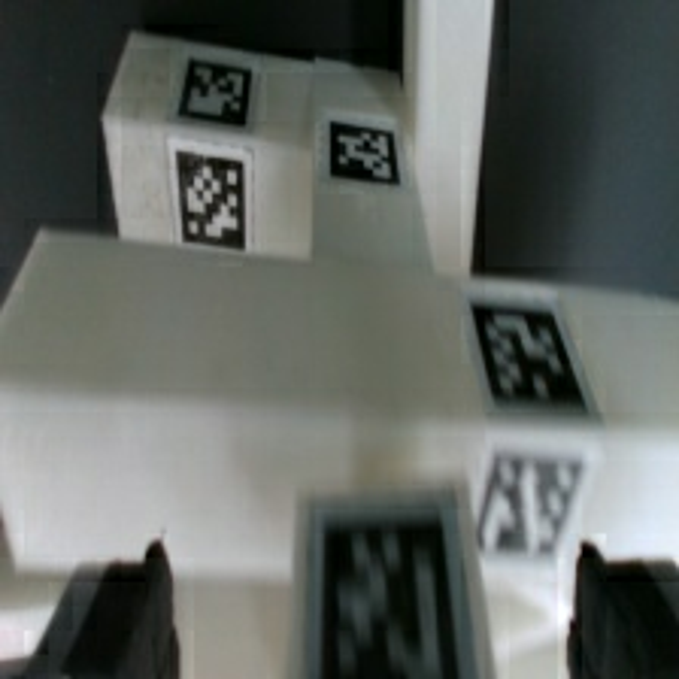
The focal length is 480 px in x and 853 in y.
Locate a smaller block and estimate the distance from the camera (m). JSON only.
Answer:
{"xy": [213, 153], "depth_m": 0.148}

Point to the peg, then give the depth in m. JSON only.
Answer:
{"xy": [395, 577], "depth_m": 0.080}

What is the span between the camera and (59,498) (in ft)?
0.323

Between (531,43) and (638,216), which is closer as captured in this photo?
(531,43)

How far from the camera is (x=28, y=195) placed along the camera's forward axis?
0.185 meters

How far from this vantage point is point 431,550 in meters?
0.082

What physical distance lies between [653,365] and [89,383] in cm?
12.2

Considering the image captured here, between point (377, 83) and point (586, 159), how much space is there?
0.086 metres

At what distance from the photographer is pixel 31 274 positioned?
103 millimetres

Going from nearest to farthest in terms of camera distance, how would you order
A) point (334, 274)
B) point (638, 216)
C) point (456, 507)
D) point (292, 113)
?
point (456, 507)
point (334, 274)
point (292, 113)
point (638, 216)

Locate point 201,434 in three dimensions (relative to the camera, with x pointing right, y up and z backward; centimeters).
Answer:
(-2.8, -1.1, -9.5)

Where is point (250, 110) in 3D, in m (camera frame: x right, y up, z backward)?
(-0.030, 0.040, -0.153)

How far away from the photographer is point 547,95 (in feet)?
0.583

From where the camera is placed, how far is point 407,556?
0.081m

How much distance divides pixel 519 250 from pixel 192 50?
0.135 metres

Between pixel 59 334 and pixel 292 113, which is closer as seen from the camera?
pixel 59 334

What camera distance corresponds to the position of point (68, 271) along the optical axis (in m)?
0.105

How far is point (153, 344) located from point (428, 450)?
5.8 cm

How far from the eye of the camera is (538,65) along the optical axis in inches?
6.83
